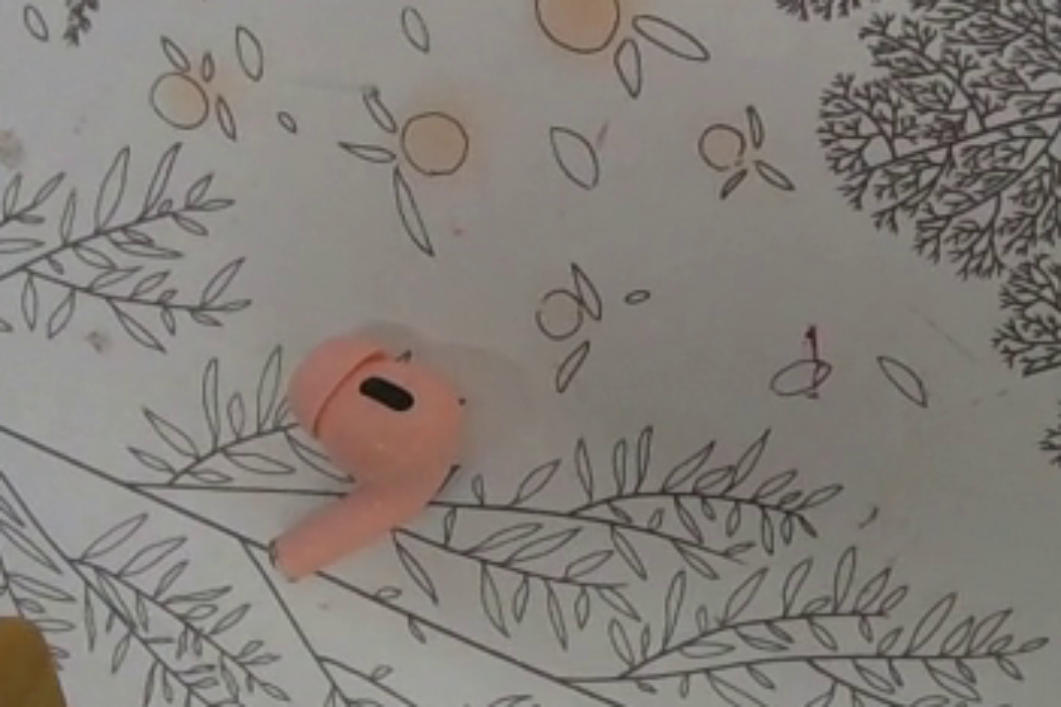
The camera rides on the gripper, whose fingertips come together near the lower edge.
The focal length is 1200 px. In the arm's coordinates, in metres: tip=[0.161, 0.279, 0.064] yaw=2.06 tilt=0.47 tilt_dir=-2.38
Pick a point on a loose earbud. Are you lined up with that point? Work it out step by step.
Loose earbud: pixel (370, 427)
Spot straight below the gripper: (705, 521)
Gap right in the picture ≈ -0.039 m
Gap up in the picture ≈ 0.013 m
Picture right, in the arm's axes = (cos(yaw), sin(yaw)) = (cos(2.06), sin(2.06)) = (-0.470, 0.883)
Picture up, in the arm's axes = (-sin(yaw), cos(yaw)) = (-0.883, -0.470)
Move = gap right × picture right + gap up × picture up = -0.039 × (-0.470, 0.883) + 0.013 × (-0.883, -0.470) = (0.007, -0.041) m
New position = tip + move = (0.161, 0.279) + (0.007, -0.041) = (0.168, 0.238) m
Length of the move = √(0.007² + (-0.041)²) = 0.042 m
Lined up (within 0.02 m)? 0.042 ≥ 0.02, so no
